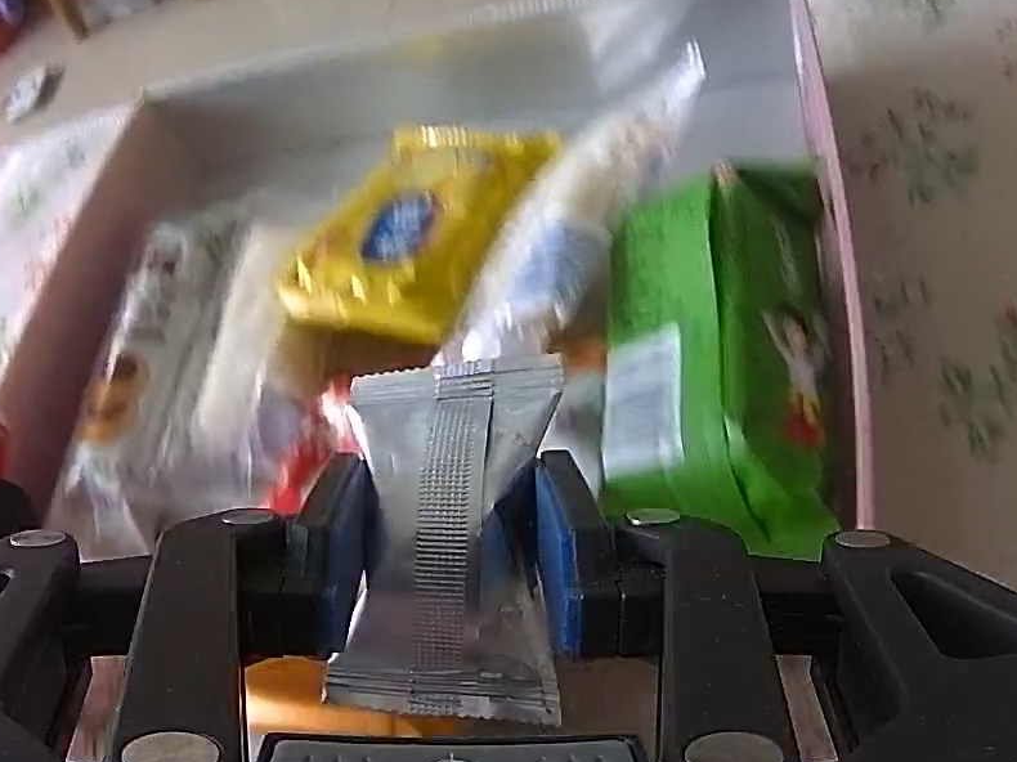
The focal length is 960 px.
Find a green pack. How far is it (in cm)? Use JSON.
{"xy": [713, 391], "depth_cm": 19.2}
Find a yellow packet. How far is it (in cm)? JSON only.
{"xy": [399, 252], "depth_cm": 27.6}
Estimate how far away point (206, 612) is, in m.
0.076
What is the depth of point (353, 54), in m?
0.340
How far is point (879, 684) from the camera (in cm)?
6.5
